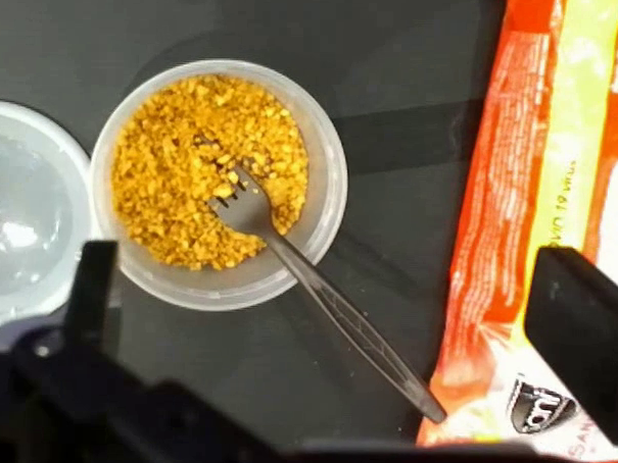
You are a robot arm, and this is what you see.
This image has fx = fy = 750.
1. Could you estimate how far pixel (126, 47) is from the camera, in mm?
352
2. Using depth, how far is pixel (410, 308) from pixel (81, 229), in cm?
18.1
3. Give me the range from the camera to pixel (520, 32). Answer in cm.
35.6
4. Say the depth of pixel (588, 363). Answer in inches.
5.9
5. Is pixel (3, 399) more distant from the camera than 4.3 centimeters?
yes
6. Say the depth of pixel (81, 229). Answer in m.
0.369
